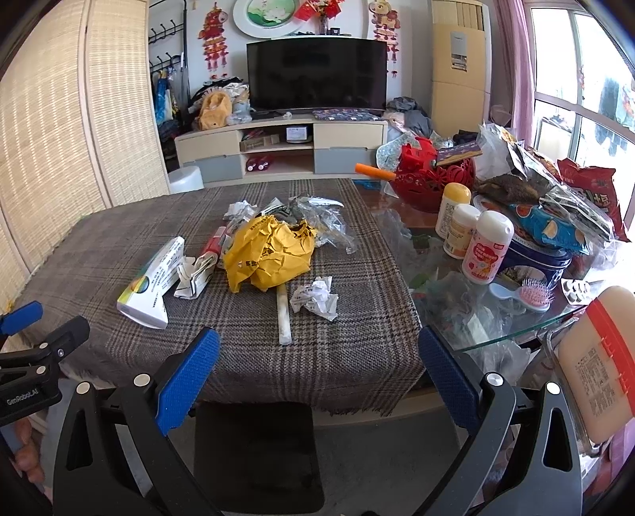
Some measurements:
[request] Depth check: is the spot at pixel x=320, y=310 in front of the spot at pixel x=301, y=234 from the camera's point of view? Yes or no?
[reply] yes
[request] Guess how far the spot at pixel x=526, y=284 is from the lens.
[reply] 282 millimetres
[request] Which is farther away in this picture, the spot at pixel x=127, y=288 or the spot at pixel x=464, y=201?
[reply] the spot at pixel x=464, y=201
